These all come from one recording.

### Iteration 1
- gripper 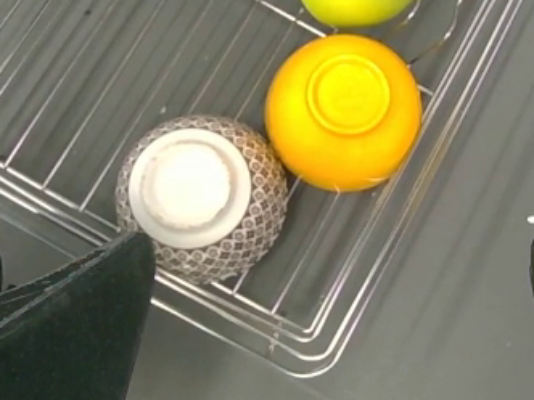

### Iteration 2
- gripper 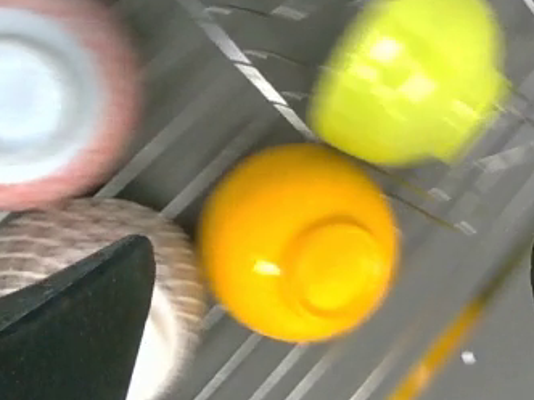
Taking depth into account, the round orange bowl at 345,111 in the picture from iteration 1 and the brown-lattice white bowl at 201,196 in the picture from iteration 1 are 4 in apart.
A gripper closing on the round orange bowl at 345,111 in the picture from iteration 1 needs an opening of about 4 in.
